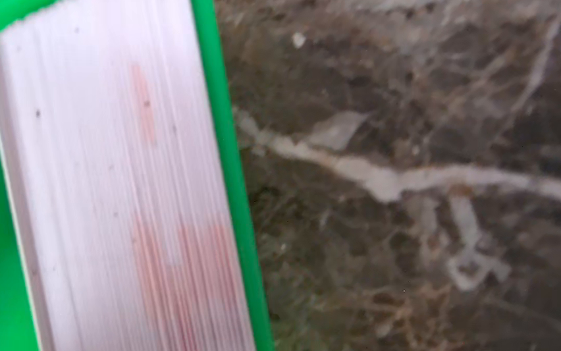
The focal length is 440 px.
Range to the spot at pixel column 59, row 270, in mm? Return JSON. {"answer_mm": 100}
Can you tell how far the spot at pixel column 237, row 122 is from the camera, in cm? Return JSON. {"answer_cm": 13}
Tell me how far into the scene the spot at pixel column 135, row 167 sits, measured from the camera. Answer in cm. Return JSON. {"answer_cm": 10}
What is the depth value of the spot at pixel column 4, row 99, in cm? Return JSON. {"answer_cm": 10}
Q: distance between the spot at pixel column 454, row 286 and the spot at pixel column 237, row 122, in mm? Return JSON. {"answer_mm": 65}
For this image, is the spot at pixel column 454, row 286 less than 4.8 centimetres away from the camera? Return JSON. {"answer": false}
